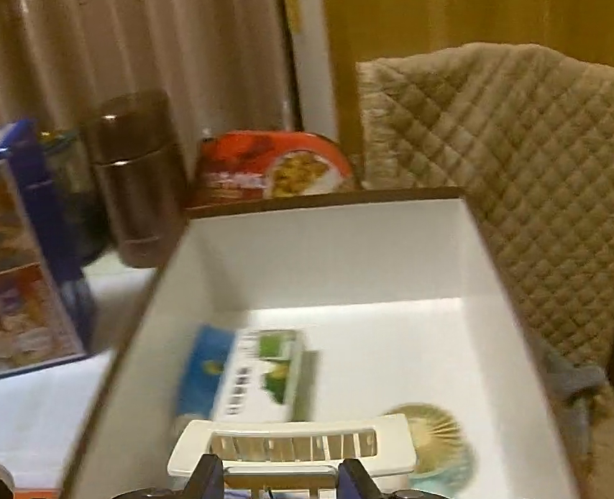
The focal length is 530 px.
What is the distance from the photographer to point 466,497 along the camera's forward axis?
1.041ft

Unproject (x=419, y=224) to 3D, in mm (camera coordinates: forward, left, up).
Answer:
(465, -98, 23)

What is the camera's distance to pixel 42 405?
0.44 m

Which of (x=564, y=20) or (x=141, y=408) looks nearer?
(x=141, y=408)

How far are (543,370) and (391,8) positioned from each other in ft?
1.68

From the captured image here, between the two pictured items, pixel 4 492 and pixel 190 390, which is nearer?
pixel 4 492

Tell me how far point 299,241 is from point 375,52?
1.024ft

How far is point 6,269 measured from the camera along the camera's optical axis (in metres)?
0.42

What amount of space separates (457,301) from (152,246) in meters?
0.35

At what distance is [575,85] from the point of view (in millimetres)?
623

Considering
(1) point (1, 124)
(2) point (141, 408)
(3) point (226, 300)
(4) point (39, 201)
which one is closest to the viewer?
(2) point (141, 408)

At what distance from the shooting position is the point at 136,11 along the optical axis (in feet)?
4.38

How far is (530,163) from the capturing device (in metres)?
0.67

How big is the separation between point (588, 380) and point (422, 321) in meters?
0.36

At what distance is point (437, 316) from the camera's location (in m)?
0.49

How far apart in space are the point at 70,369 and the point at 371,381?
288 mm

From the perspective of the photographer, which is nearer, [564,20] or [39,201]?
[39,201]

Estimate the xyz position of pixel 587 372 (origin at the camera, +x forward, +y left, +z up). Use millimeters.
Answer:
(681, -404, -159)

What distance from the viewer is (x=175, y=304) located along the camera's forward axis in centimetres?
41.1

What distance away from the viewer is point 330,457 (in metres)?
0.16

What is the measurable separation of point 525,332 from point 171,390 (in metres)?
0.26

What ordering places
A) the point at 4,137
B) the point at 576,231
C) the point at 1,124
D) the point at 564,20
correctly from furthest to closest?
the point at 1,124 → the point at 576,231 → the point at 564,20 → the point at 4,137

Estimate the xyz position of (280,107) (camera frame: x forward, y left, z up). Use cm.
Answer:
(150.0, 7.3, 40.7)
